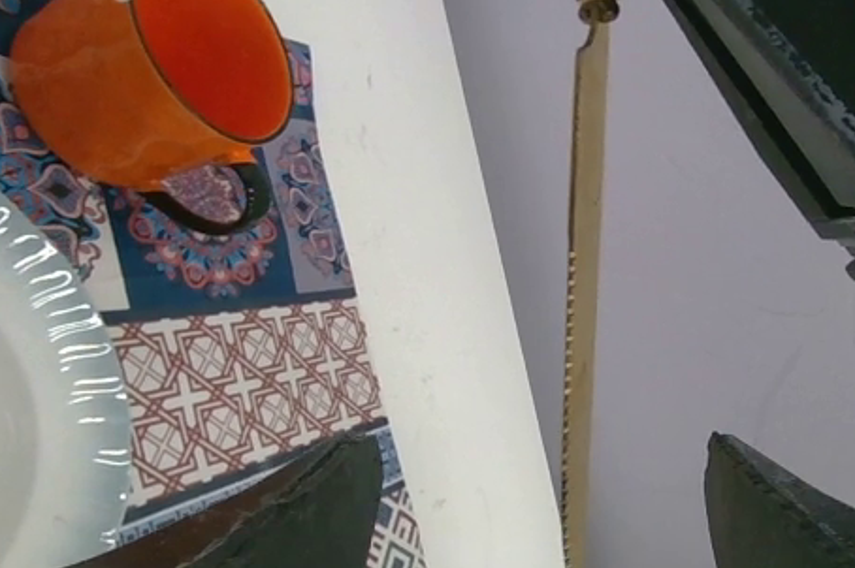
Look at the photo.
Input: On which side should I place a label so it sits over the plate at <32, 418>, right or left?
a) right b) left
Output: b)
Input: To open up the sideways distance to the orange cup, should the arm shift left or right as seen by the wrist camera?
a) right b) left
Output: a)
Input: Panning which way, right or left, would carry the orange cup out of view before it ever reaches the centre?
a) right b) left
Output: a)
